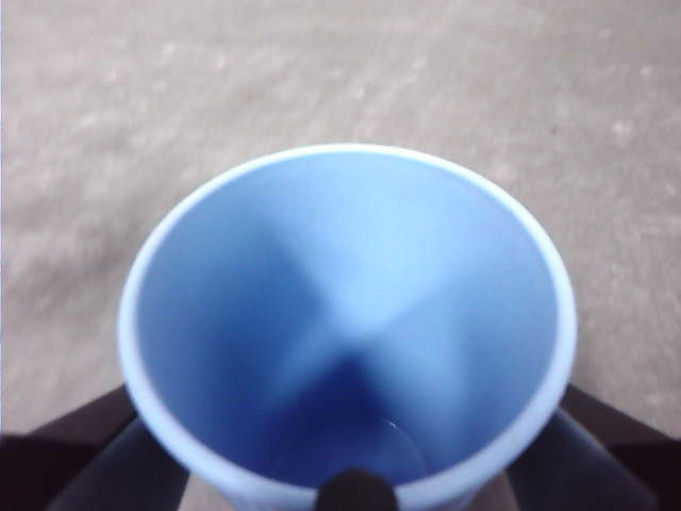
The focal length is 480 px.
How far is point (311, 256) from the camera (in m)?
0.12
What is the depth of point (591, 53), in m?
0.37
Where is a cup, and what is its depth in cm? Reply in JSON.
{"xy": [346, 320], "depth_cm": 13.8}
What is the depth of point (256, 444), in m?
0.13
